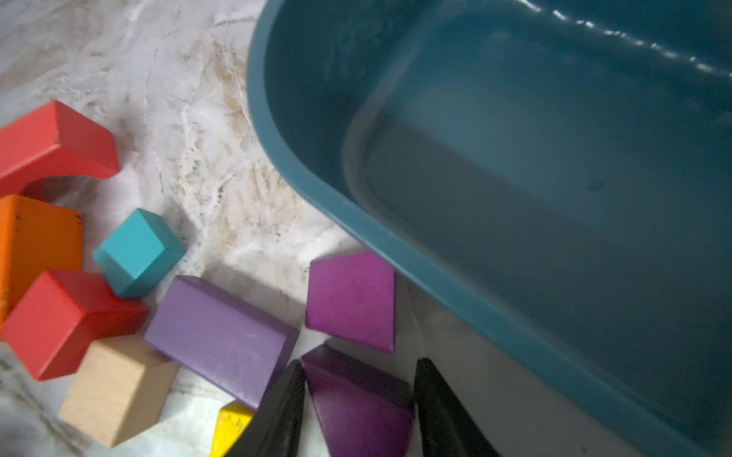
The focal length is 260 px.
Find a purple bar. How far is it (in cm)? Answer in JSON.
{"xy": [362, 400], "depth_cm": 8.7}
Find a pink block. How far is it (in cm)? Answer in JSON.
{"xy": [352, 288], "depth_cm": 9.5}
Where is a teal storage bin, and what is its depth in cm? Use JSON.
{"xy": [509, 138], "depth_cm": 12.1}
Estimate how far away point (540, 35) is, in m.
0.130
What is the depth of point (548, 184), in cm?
11.4
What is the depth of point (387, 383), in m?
0.098
